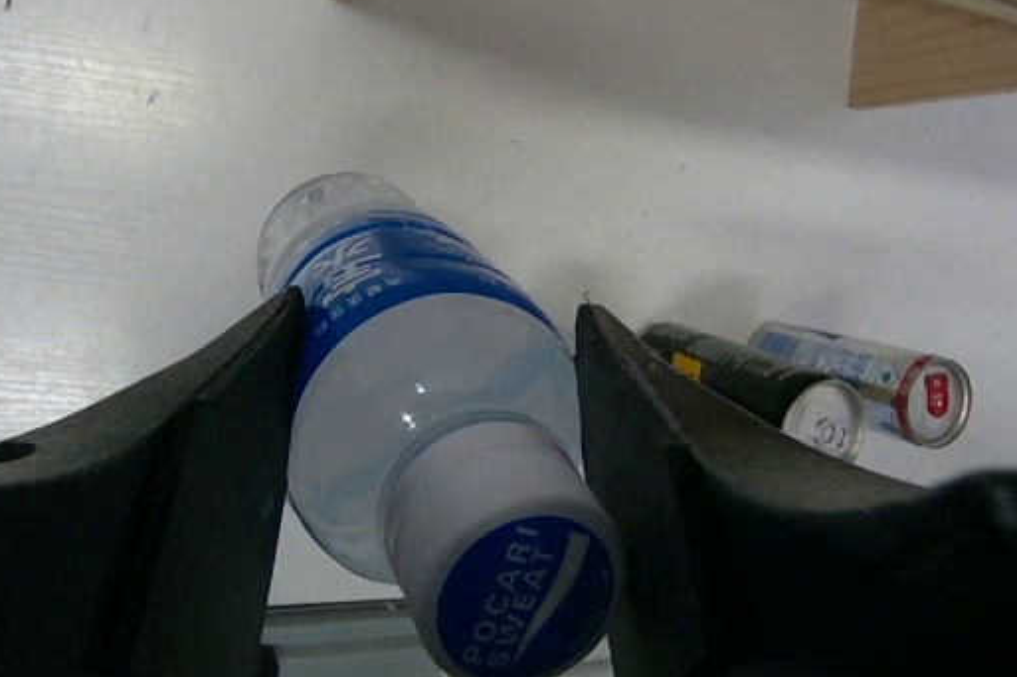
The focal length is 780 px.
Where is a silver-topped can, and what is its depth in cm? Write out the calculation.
Position in the image: (917, 394)
Edge pixels: (751, 341), (969, 414)
Span in pixels = √((969 - 751)² + (414 - 341)²) = 230 px
Physical span ≈ 13.7 cm
Depth = focal length × physical span / span in pixels = 780 × 13.7 / 230 = 46.5 cm
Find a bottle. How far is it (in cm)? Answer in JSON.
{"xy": [436, 480], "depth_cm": 10.8}
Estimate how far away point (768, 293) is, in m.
0.55
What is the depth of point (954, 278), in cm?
61.8
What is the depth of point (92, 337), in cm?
39.8
